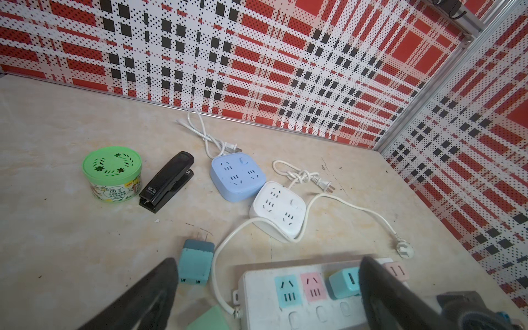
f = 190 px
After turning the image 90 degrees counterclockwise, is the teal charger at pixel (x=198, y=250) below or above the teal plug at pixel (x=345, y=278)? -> below
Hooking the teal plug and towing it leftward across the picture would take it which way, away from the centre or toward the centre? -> toward the centre
